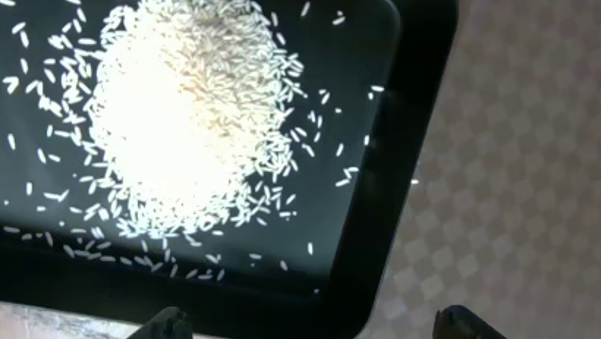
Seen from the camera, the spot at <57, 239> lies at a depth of twenty-three centimetres.
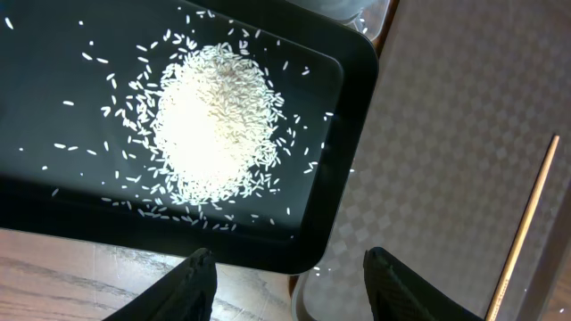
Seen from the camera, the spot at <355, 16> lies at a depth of twenty-five centimetres.
